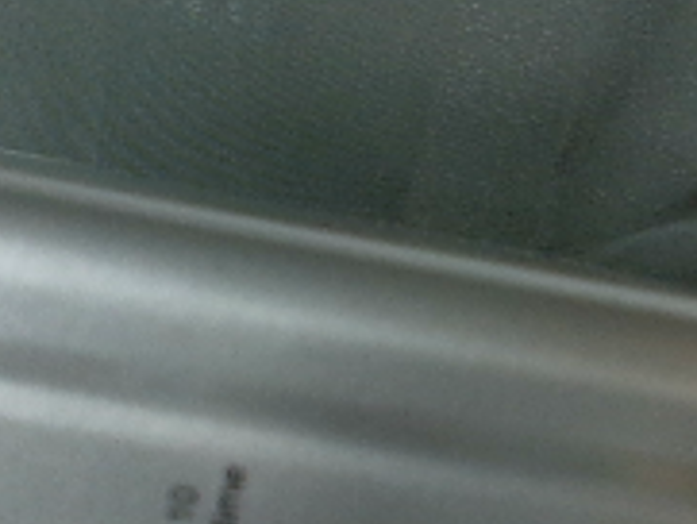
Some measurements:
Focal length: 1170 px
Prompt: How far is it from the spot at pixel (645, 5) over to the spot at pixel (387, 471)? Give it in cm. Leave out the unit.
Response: 27.7

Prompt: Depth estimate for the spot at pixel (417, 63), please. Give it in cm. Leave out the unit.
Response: 33.3

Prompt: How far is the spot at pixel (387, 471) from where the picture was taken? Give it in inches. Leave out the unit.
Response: 2.7

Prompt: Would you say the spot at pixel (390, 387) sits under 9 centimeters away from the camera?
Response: Yes.

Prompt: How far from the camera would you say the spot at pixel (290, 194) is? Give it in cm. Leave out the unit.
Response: 34.8

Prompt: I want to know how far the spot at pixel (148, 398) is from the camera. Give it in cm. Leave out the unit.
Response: 6.8

